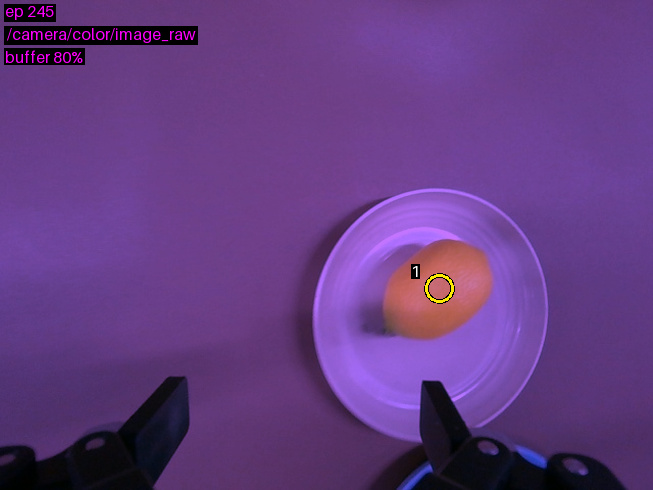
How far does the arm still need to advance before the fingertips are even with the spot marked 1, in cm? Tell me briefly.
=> Roughly 10.5cm ahead of the tips.
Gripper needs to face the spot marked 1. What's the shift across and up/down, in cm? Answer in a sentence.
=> I'd say 8.4cm right and 2.7cm up.
